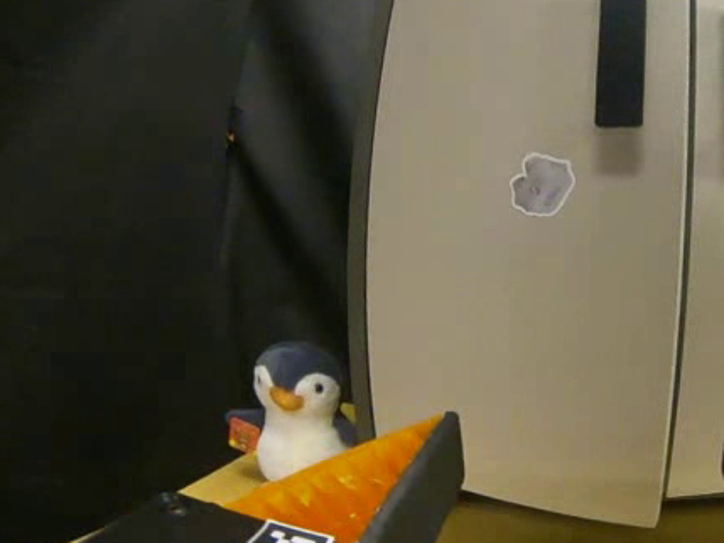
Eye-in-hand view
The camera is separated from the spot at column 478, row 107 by 363 millimetres.
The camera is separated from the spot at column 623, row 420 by 315 millimetres.
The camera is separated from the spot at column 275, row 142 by 939 millimetres.
